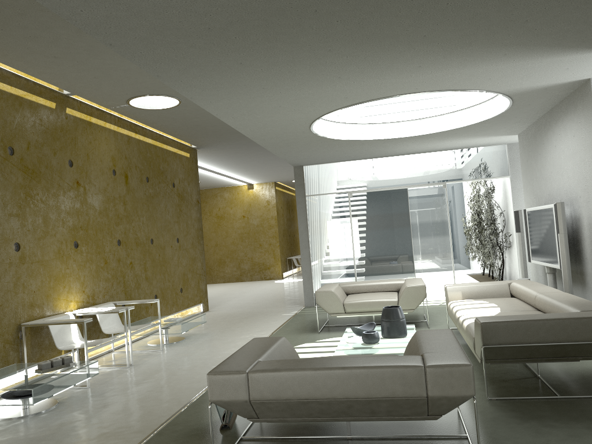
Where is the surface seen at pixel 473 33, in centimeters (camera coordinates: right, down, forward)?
(130, -139, 377)

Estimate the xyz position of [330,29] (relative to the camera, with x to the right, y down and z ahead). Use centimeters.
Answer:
(24, -131, 348)

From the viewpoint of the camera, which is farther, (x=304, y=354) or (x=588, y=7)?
(x=304, y=354)

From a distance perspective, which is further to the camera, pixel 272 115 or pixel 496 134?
pixel 496 134

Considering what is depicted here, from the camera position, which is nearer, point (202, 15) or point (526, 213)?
point (202, 15)

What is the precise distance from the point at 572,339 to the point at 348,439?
1.79 metres

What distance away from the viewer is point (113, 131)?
735 cm

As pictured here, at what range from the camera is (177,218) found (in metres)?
9.29

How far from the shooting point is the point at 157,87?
6.32 metres

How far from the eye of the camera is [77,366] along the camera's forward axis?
4672mm

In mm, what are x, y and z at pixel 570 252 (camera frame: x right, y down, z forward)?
(3379, 380, 6301)

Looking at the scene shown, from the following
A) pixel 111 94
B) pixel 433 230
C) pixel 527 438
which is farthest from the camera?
pixel 433 230

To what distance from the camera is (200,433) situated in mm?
3572

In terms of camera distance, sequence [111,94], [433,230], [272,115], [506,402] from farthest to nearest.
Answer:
[433,230]
[111,94]
[272,115]
[506,402]

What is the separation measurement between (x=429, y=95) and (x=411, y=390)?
4624mm

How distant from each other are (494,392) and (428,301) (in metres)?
5.31

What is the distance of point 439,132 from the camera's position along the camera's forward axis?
7593 mm

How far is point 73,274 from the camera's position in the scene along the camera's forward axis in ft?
20.3

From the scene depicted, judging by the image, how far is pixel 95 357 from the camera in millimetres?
6488

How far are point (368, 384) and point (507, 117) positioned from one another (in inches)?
208

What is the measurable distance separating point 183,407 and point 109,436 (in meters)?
0.67

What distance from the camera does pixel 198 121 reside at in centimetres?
821

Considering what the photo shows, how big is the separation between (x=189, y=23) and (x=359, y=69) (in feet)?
5.48
